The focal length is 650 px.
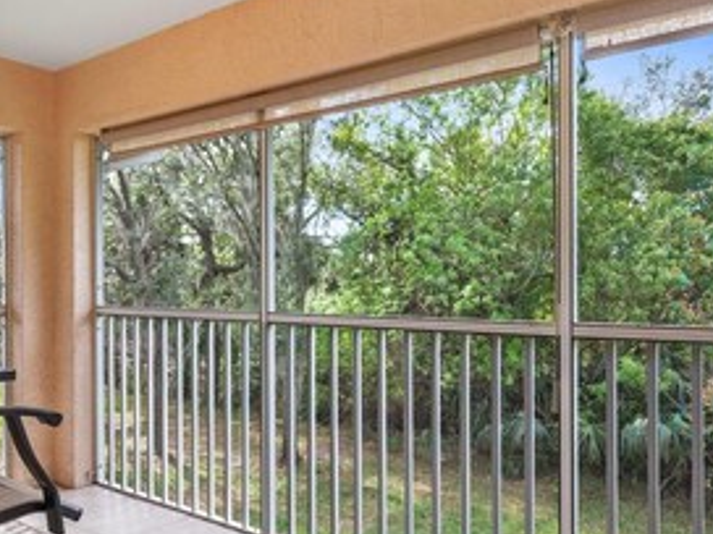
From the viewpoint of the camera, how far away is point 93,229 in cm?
369

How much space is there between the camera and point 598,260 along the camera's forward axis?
9.44 feet

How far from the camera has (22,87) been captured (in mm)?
3537

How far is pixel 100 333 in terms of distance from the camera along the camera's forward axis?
147 inches

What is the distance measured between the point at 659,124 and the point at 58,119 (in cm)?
324

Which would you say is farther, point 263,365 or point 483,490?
point 483,490

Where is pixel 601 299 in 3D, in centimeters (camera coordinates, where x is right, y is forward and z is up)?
(103, 294, -15)

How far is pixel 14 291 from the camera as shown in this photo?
3517mm

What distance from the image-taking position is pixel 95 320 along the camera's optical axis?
3.73 metres

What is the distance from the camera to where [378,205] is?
4316 mm

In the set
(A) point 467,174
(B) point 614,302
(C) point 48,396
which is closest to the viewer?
(B) point 614,302

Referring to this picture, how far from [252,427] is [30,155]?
6.63 feet

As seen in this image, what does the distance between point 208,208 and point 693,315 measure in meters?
2.73

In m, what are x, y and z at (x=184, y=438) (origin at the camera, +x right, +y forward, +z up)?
(-0.97, 3.47, -0.95)

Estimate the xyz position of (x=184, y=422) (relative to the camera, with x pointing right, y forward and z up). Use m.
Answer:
(-0.97, 3.48, -0.87)

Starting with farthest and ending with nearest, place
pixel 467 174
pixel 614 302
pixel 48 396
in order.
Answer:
pixel 467 174
pixel 48 396
pixel 614 302

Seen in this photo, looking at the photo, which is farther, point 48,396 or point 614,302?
point 48,396

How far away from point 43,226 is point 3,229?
0.21 metres

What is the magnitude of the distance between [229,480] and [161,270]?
1448mm

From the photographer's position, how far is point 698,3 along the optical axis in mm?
2011

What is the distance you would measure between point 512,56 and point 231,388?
2069mm

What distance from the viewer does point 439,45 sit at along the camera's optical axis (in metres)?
2.42

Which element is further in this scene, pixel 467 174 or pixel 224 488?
pixel 467 174
